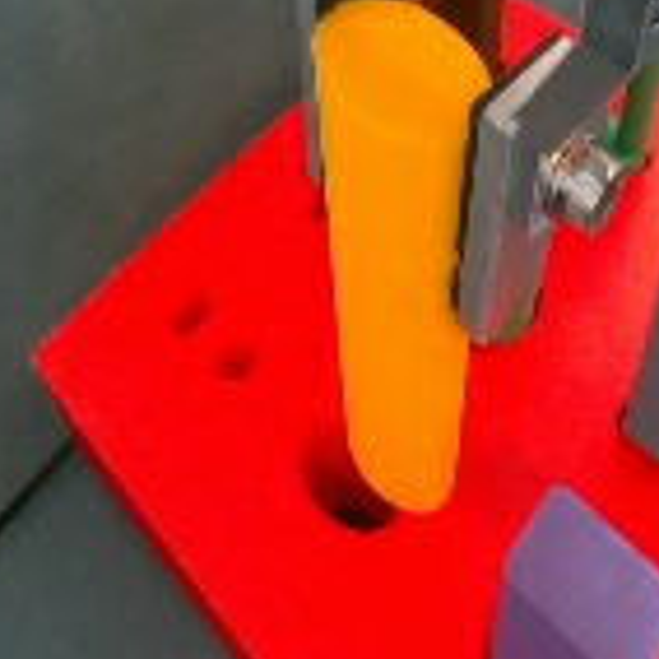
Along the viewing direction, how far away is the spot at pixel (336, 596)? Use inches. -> 8.0 in.
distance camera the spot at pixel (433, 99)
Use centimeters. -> 11.9 cm from the camera.
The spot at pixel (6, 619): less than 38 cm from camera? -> Yes
